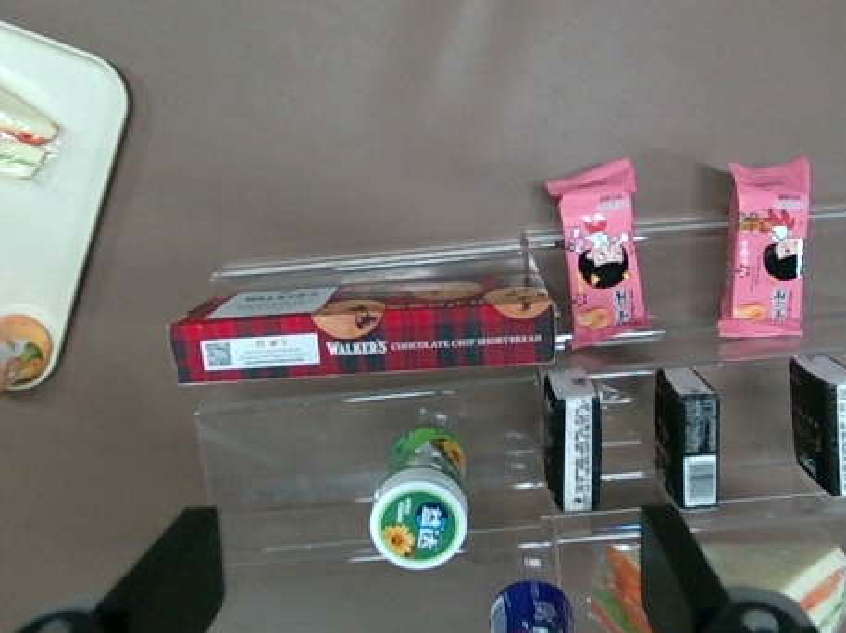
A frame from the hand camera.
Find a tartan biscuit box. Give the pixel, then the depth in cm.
column 365, row 328, 44.1 cm
